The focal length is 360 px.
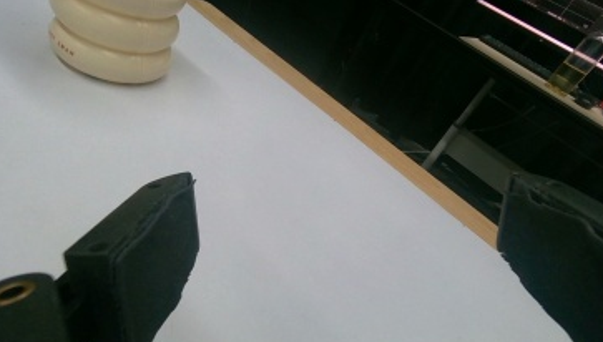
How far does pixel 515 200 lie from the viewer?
0.278 feet

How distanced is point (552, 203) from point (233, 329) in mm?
185

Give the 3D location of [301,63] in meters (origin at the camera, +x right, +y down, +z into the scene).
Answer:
(0.002, -0.491, 1.649)

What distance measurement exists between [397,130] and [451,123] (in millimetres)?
362

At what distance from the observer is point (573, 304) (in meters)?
0.069

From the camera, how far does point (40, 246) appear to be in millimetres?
201

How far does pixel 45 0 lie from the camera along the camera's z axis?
0.399 metres

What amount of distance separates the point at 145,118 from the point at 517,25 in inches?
61.47

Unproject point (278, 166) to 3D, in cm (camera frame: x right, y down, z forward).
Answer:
(-2.2, -0.4, 34.6)

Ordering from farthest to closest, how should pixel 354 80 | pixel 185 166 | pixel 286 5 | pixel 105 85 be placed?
pixel 354 80, pixel 286 5, pixel 105 85, pixel 185 166

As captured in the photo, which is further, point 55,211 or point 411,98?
point 411,98

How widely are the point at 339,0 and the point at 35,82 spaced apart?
1.385 m

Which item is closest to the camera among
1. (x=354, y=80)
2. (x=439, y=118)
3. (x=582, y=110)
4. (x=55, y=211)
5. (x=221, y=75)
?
(x=55, y=211)

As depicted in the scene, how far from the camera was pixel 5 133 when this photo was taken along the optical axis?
24.7 cm

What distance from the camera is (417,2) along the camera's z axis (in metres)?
1.910

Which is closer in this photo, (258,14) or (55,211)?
(55,211)

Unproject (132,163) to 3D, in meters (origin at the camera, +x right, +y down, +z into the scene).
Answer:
(-0.126, -0.006, 0.273)

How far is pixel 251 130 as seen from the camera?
1.230 ft

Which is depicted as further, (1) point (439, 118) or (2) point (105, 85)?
(1) point (439, 118)

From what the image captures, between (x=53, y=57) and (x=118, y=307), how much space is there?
353mm

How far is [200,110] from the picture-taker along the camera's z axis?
36.2 centimetres

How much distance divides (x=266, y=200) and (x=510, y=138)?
161.1 cm

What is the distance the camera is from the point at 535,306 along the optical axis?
343 millimetres
